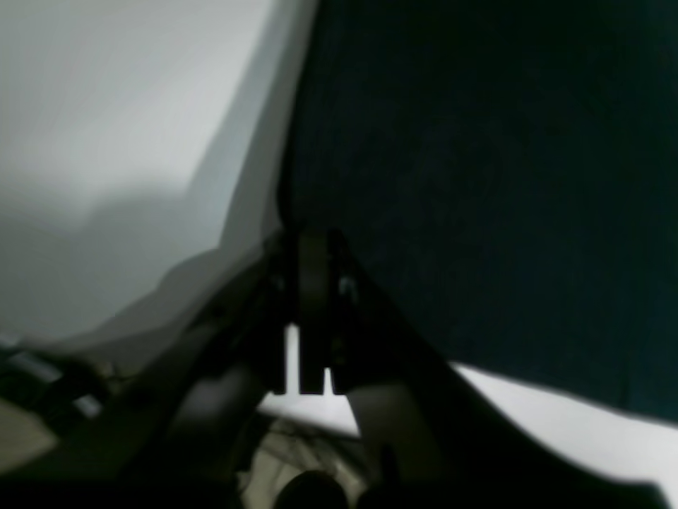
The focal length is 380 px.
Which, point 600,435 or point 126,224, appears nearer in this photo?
point 126,224

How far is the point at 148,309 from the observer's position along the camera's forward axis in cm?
10.3

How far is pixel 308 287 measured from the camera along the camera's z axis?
0.097 metres

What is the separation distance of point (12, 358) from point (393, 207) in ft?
0.383

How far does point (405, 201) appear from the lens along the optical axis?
135mm

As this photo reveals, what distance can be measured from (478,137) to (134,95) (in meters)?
0.119

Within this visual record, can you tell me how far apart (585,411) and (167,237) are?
0.631ft

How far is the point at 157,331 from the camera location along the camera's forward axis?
10.4cm

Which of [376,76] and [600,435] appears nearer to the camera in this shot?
[376,76]

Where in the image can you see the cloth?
(515, 177)

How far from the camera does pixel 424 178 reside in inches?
5.45

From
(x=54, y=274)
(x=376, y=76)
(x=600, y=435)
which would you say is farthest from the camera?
(x=600, y=435)

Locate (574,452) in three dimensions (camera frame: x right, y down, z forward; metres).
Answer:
(0.108, 0.092, 0.186)

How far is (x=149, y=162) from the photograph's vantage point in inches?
4.07

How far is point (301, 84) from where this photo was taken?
0.406 feet

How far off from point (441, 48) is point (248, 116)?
76 mm

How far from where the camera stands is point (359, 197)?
0.126 meters

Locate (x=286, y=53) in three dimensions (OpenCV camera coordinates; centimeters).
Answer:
(-1.7, -6.5, 12.4)
